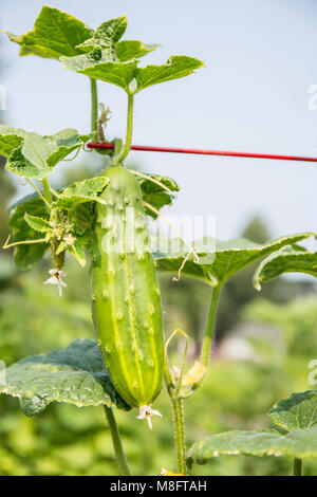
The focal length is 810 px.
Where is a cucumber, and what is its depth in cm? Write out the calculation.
Position in the image: (127, 293)
Edge pixels: (114, 168), (137, 405)
Size in pixels = sqrt((137 - 114)^2 + (405 - 168)^2) = 238 px
Actual size ≈ 11.8 cm
Depth = focal length * actual size / size in pixels = 810 * 11.8 / 238 = 40.2 cm
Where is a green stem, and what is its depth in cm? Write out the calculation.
Position in the image: (209, 327)
Edge pixels: (203, 365), (218, 284)
Size in pixels = sqrt((218 - 203)^2 + (365 - 284)^2) = 82 px
Actual size ≈ 4.7 cm
Depth = focal length * actual size / size in pixels = 810 * 4.7 / 82 = 46.4 cm
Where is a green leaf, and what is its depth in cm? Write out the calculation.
Position in the image: (220, 258)
Edge pixels: (159, 267), (311, 235)
Size in pixels = sqrt((311 - 159)^2 + (267 - 235)^2) = 155 px
Actual size ≈ 9.0 cm
Depth = focal length * actual size / size in pixels = 810 * 9.0 / 155 = 47.0 cm
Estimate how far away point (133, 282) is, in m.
0.40
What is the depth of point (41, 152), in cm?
39.9
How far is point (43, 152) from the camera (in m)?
0.40
